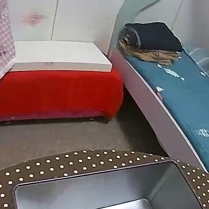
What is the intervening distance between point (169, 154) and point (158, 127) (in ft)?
0.467

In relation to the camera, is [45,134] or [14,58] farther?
[45,134]

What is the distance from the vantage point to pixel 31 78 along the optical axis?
1097mm

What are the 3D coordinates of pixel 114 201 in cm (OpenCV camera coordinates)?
(1.1, 9.4, 21.7)

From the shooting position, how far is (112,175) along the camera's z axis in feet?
0.595

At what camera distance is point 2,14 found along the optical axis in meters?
1.026

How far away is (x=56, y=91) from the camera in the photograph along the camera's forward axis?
1.198 meters

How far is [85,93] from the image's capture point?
1.269m

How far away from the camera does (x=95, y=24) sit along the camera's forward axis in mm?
1428

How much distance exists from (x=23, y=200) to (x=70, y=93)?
108.9cm

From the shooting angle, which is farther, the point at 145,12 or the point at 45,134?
the point at 145,12

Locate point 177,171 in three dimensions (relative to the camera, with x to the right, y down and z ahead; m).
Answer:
(0.067, 0.057, 0.200)

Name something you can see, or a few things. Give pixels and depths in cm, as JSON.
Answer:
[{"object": "red stool", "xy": [54, 95], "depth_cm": 120.6}, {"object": "open silver tin", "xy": [92, 182], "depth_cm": 17.7}]

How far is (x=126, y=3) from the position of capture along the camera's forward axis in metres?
1.376

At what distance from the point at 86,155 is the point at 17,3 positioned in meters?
1.198

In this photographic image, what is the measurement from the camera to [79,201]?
19.1cm

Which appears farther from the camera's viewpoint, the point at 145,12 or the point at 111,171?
the point at 145,12

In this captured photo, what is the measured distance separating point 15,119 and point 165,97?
0.776m
